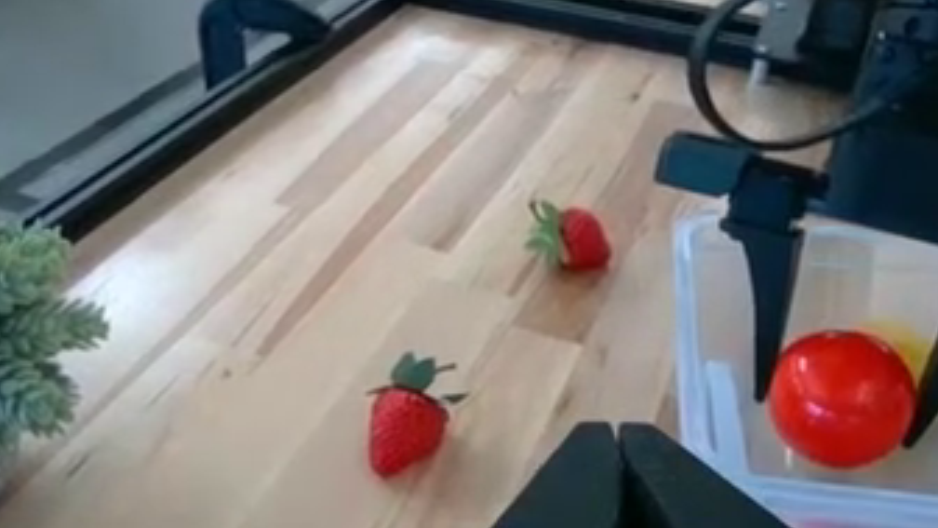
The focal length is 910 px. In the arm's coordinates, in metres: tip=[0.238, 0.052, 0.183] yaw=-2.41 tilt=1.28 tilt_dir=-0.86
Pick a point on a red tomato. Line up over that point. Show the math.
Red tomato: pixel (841, 384)
Where the gripper would land: below the image
Error right in the image: about 0.112 m
Error up in the image: about 0.187 m
Image right, in the arm's axes = (cos(yaw), sin(yaw)) = (cos(-2.41), sin(-2.41)) = (-0.744, -0.668)
Image up, in the arm's axes = (-sin(yaw), cos(yaw)) = (0.668, -0.744)
Move = error right * image right + error up * image up = 0.112 * (-0.744, -0.668) + 0.187 * (0.668, -0.744) = (0.042, -0.214) m
New position = tip + move = (0.238, 0.052) + (0.042, -0.214) = (0.280, -0.162) m
Length of the move = sqrt(0.042^2 + (-0.214)^2) = 0.218 m
Already lined up (within 0.02 m)? 0.218 >= 0.02, so no
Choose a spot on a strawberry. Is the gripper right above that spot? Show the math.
Strawberry: pixel (408, 420)
Where the gripper would land: below the image
Error right in the image: about -0.056 m
Error up in the image: about 0.190 m
Image right, in the arm's axes = (cos(yaw), sin(yaw)) = (cos(-2.41), sin(-2.41)) = (-0.744, -0.668)
Image up, in the arm's axes = (-sin(yaw), cos(yaw)) = (0.668, -0.744)
Move = error right * image right + error up * image up = -0.056 * (-0.744, -0.668) + 0.190 * (0.668, -0.744) = (0.169, -0.104) m
New position = tip + move = (0.238, 0.052) + (0.169, -0.104) = (0.407, -0.052) m
Length of the move = sqrt(0.169^2 + (-0.104)^2) = 0.198 m
Lined up (within 0.02 m)? 0.198 >= 0.02, so no
